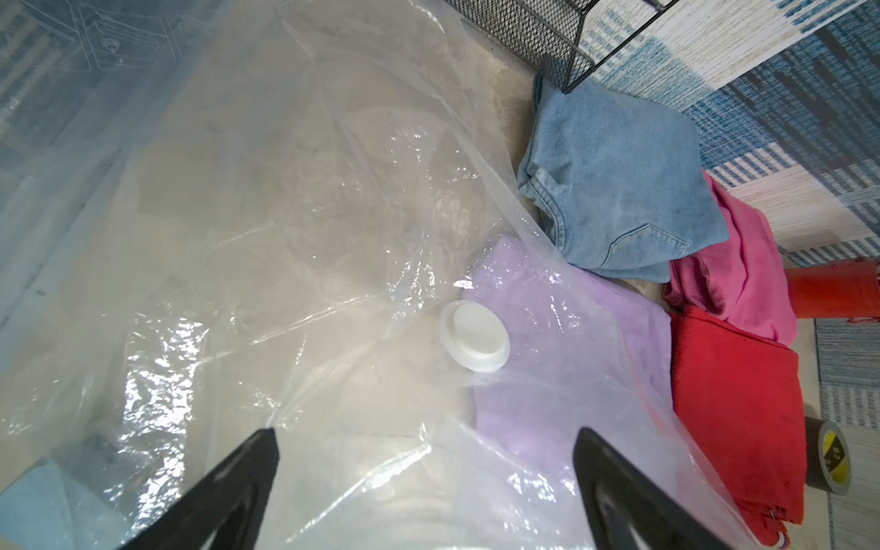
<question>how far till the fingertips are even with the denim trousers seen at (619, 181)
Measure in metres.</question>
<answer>0.310 metres</answer>
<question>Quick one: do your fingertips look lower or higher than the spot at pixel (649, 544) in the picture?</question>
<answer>Higher</answer>
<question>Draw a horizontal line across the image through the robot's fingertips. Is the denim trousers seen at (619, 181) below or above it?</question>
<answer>Above</answer>
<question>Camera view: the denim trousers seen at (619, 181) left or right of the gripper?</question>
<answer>Right</answer>
